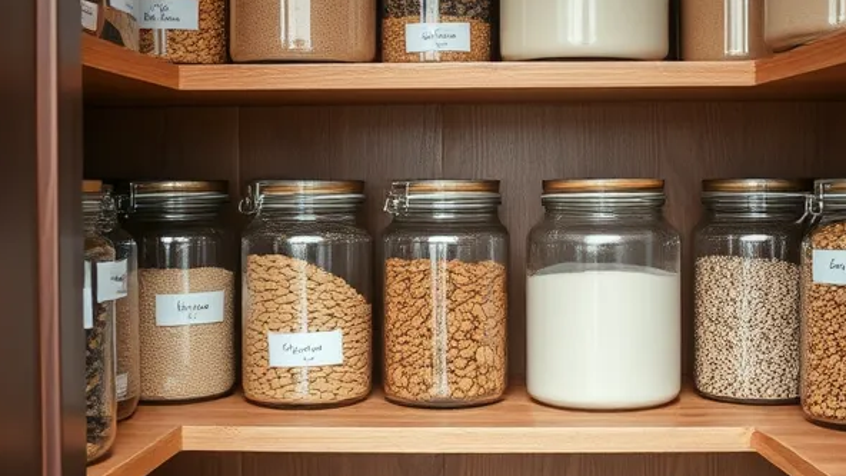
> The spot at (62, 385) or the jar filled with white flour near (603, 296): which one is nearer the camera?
The spot at (62, 385)
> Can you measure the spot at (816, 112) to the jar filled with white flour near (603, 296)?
About 0.30 meters
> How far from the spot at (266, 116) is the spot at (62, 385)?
About 0.54 meters
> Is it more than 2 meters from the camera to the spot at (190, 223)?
No
